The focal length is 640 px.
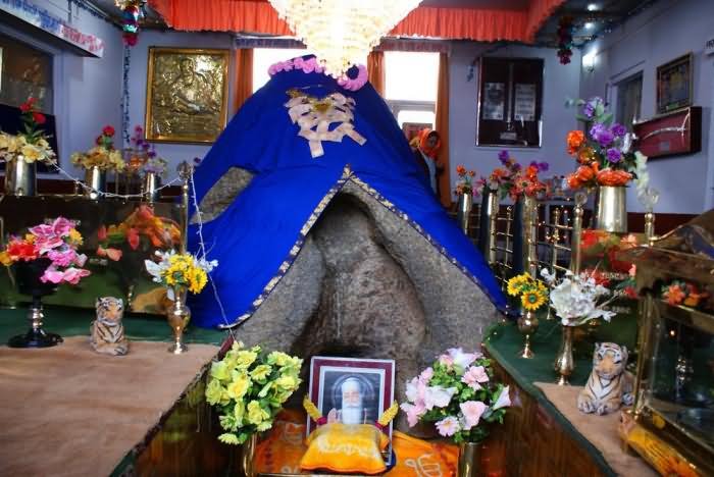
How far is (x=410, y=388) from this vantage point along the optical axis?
287 cm

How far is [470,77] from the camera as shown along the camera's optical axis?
7984 millimetres

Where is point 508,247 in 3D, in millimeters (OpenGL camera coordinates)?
(1007, -58, -4266)

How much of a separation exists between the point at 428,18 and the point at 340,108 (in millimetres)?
3359

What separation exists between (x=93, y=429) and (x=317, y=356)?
207 cm

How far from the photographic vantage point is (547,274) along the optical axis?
2391 mm

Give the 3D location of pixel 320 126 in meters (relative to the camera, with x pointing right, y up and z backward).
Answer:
(-0.22, 0.67, -3.87)

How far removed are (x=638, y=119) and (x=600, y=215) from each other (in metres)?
4.11

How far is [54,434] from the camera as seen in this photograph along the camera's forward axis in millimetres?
1586

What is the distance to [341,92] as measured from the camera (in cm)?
421

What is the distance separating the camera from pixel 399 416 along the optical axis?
3703mm

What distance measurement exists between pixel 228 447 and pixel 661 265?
2.18 metres

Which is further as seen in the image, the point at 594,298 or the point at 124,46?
the point at 124,46

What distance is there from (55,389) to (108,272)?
114 cm

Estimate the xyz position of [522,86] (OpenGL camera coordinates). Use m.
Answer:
(2.05, 1.89, -7.95)

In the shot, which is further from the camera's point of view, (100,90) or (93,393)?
(100,90)

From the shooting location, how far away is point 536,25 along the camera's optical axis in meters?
6.38

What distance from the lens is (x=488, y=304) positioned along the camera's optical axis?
3389mm

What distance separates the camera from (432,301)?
3486 millimetres

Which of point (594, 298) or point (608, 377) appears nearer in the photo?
point (608, 377)

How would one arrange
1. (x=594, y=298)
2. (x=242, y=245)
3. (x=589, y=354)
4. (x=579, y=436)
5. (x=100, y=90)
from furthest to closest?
(x=100, y=90), (x=242, y=245), (x=589, y=354), (x=594, y=298), (x=579, y=436)

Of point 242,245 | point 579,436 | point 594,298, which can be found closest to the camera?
point 579,436

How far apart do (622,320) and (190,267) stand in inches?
70.0
